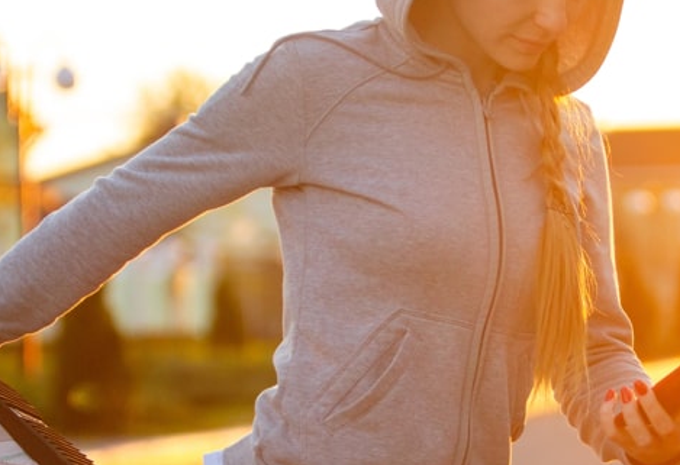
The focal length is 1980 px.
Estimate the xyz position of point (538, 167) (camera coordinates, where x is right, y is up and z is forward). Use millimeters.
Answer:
(265, 87, 2644)

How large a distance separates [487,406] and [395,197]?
0.97 ft

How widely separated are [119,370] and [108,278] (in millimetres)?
17715

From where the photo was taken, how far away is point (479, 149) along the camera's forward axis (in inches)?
102

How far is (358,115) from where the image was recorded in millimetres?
2559

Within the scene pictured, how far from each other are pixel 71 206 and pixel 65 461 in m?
0.37

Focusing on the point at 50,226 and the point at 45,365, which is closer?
the point at 50,226

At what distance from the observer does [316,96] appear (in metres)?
2.56

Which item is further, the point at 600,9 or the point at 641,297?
the point at 641,297

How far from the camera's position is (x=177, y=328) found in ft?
159

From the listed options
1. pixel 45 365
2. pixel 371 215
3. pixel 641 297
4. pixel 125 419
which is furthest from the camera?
pixel 641 297

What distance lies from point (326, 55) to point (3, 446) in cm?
69

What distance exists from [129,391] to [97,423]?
552 mm

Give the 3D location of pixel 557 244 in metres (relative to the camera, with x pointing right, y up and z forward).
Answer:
(0.29, -0.02, 2.59)

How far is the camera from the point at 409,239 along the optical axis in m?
2.49

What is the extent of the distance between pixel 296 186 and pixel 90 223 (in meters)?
0.27

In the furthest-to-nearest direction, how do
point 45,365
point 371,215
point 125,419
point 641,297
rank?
point 641,297 → point 45,365 → point 125,419 → point 371,215

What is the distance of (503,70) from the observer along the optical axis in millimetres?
2725

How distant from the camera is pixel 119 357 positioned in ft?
66.3

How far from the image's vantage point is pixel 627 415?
2.57 m

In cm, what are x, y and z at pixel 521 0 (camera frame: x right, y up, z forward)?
(24, 30, 260)

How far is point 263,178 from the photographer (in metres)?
2.57
